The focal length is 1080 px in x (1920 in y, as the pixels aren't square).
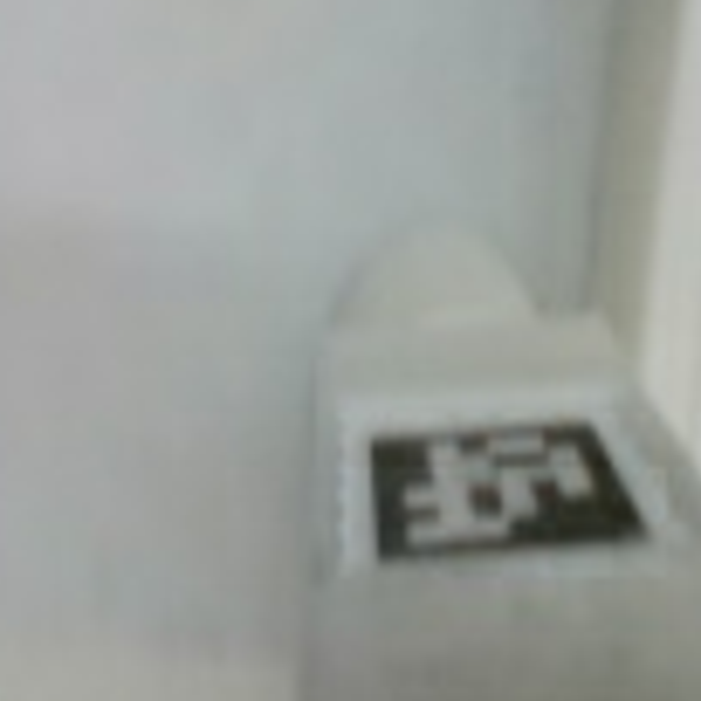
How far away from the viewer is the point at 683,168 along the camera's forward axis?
116mm

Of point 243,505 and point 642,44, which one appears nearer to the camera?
point 642,44

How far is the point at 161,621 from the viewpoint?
15.0 centimetres

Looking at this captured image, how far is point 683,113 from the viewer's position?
115 mm

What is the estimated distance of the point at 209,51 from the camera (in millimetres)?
139

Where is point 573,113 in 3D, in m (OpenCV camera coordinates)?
(0.029, -0.018, 0.140)

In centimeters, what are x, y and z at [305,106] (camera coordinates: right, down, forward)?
(-0.6, -1.8, 14.0)

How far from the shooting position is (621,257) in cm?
12.9

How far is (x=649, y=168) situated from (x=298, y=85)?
45mm

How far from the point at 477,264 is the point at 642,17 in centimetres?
2.8

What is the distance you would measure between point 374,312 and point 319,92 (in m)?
0.02

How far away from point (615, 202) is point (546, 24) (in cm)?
1.6

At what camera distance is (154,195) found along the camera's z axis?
141 millimetres

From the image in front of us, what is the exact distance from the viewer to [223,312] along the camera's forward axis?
144 mm

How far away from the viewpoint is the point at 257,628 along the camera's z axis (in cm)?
15.1

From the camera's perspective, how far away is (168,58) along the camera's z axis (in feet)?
0.46

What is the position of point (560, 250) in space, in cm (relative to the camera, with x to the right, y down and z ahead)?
(2.8, -0.7, 14.3)
